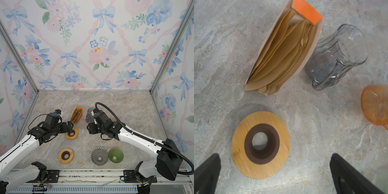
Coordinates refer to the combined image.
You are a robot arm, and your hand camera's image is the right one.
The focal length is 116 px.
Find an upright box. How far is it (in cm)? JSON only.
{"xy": [307, 9], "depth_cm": 17.0}
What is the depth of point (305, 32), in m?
0.18
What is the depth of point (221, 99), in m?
0.21
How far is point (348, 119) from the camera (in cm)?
29.9
